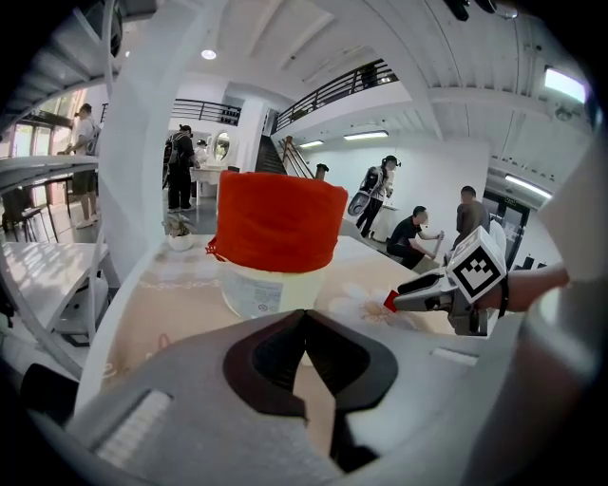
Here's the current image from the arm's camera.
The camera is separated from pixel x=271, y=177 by 0.12 metres.
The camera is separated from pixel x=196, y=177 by 2.05 metres.
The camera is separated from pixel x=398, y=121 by 2.12 metres.
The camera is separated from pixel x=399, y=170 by 2.62 metres.
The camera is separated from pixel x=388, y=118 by 2.15 metres.
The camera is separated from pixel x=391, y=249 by 2.16 metres.
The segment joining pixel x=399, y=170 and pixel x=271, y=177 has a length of 3.63 metres.
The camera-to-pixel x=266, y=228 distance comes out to 0.13 metres.
